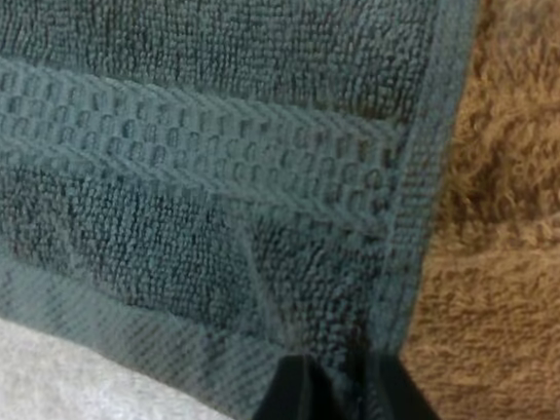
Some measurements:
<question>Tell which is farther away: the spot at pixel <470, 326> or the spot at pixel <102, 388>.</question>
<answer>The spot at pixel <102, 388></answer>
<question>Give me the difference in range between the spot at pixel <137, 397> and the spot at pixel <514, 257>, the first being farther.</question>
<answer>~2.6 centimeters</answer>
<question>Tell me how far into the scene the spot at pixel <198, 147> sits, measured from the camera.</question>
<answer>~14.5 centimeters</answer>
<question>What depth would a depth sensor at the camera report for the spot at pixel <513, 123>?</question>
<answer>~14.0 centimeters</answer>
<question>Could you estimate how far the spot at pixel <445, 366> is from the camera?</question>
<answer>~15.7 centimeters</answer>
